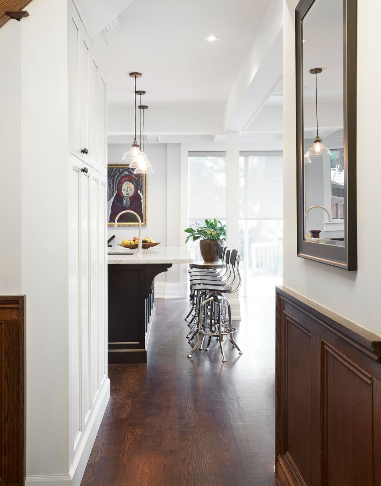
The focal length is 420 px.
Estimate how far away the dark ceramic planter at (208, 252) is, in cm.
638.7
